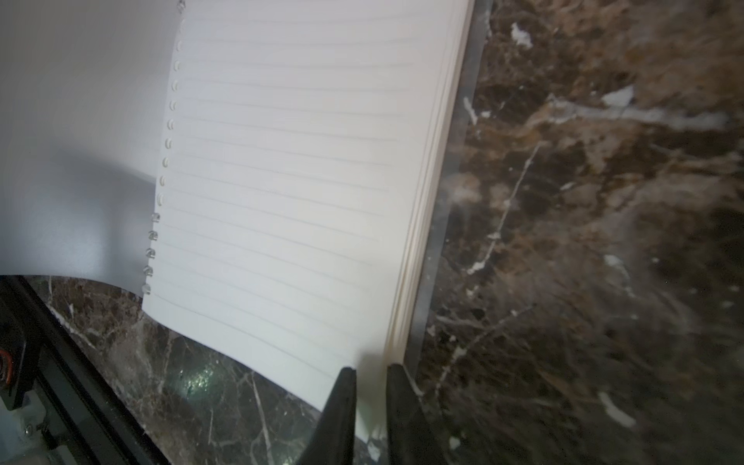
1. How far vertically does the lined notebook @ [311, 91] sit from the gripper's forward line, in the gripper's own frame?
up by 0.088 meters
2. The lined notebook - right of the hand or not? Answer yes or no.
no
3. How far forward until the jaws are level with the lined notebook?
roughly 0.066 meters
